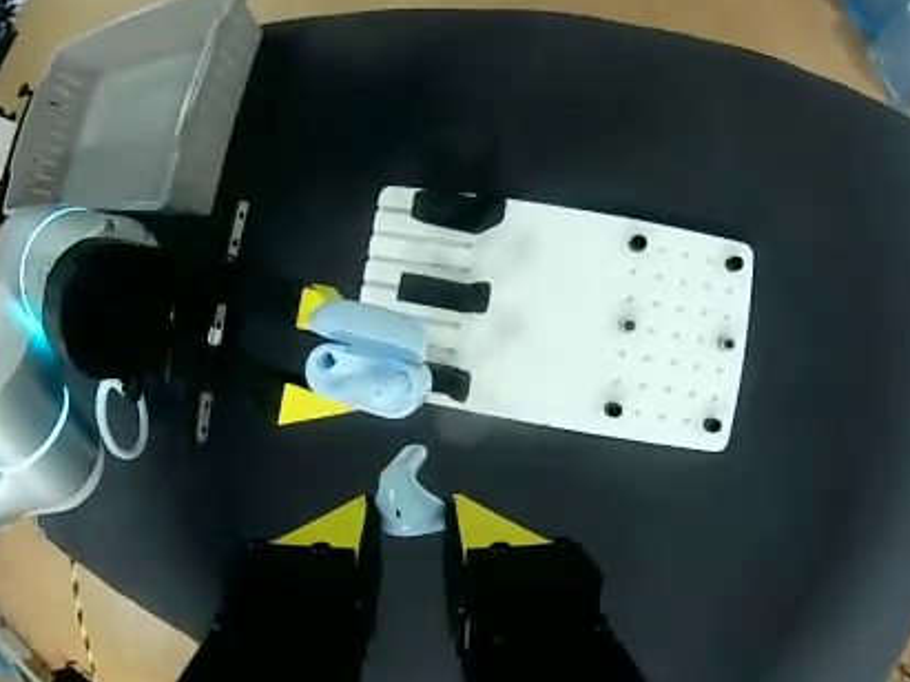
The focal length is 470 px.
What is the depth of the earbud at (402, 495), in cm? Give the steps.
True size ≈ 1.2 cm
Edge pixels: (374, 503), (425, 489)
Apparent size = sqrt((425 - 374)^2 + (503 - 489)^2) = 53 px
Distance = focal length * true size / apparent size = 470 * 1.2 / 53 = 10.6 cm
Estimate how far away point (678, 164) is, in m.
0.31
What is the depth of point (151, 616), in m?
1.30
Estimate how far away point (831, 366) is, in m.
0.28
